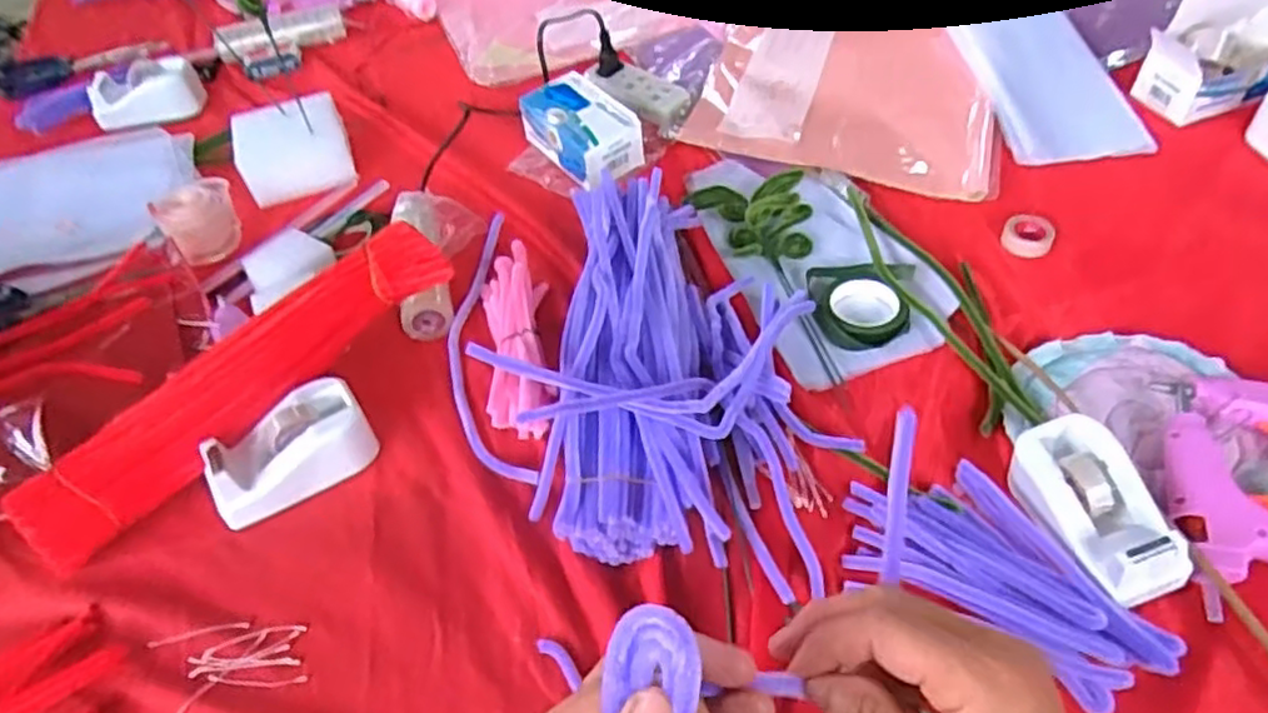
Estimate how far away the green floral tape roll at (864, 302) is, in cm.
58.7
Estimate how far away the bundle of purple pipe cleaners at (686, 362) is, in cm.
54.8
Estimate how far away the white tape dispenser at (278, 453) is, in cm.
52.2
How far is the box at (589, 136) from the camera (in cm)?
73.5
